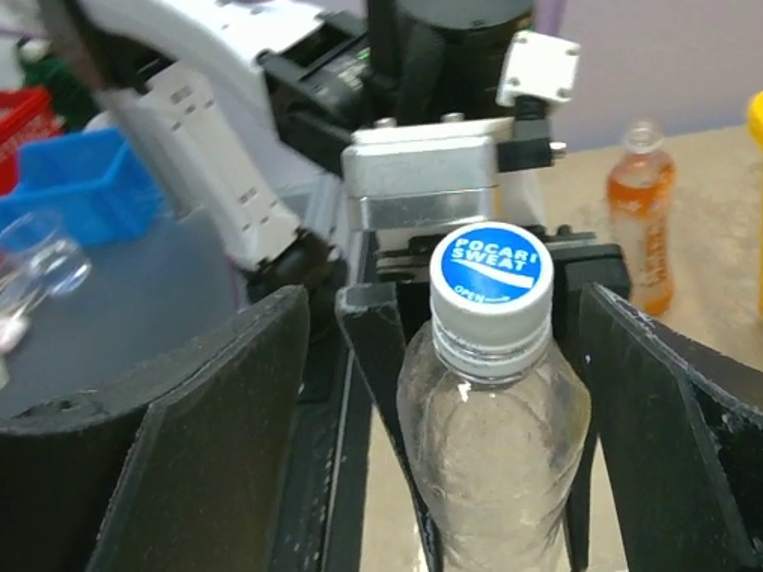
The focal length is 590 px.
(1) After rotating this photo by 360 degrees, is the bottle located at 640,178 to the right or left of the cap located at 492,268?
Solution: right
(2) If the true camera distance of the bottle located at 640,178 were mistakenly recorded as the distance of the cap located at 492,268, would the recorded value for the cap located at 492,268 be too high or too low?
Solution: too high
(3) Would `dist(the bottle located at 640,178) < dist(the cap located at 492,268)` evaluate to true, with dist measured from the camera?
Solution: no
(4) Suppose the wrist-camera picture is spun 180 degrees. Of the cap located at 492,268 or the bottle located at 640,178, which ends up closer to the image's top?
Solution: the cap
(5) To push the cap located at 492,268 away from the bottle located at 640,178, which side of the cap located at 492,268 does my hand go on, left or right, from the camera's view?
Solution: right
